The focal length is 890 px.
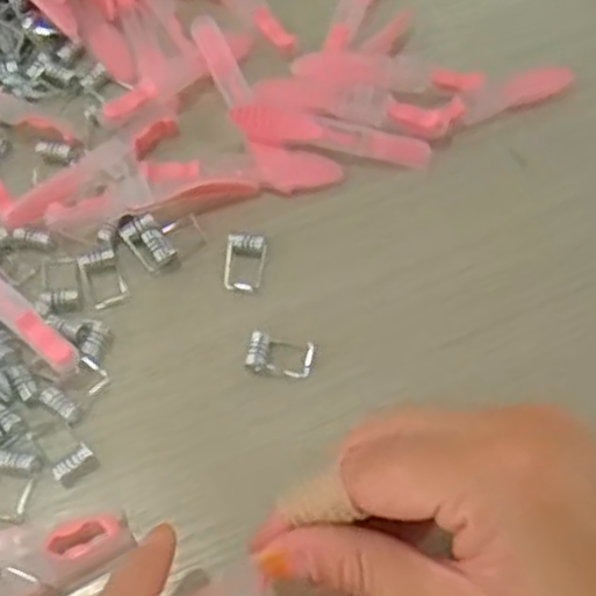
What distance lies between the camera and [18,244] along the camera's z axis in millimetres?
335

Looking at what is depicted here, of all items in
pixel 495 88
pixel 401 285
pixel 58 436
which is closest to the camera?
pixel 58 436

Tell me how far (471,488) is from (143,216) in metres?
0.177

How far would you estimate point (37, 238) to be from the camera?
33.6cm

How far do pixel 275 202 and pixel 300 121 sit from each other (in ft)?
0.115

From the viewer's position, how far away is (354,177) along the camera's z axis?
0.356 meters

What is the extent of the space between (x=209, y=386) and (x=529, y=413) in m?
0.123

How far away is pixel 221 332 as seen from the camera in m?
0.322

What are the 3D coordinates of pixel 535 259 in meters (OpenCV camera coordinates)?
(0.090, -0.014, 0.339)

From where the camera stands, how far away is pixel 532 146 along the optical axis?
0.365 metres

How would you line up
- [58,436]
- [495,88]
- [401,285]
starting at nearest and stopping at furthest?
1. [58,436]
2. [401,285]
3. [495,88]

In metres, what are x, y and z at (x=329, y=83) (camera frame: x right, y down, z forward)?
(0.013, -0.086, 0.363)

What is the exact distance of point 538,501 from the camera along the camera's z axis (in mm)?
211

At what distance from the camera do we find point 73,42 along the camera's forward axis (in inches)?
14.97

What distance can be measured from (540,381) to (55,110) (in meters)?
0.220

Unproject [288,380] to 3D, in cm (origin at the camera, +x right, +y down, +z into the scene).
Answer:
(-0.3, 2.9, 31.4)

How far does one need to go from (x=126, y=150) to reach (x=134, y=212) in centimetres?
2.8

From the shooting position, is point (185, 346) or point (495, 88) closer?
point (185, 346)

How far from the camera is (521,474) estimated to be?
0.697ft

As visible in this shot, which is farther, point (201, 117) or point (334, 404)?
point (201, 117)

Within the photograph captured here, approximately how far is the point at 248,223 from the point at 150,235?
0.038 metres

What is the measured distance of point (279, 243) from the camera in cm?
34.1

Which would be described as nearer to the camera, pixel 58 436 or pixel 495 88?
pixel 58 436
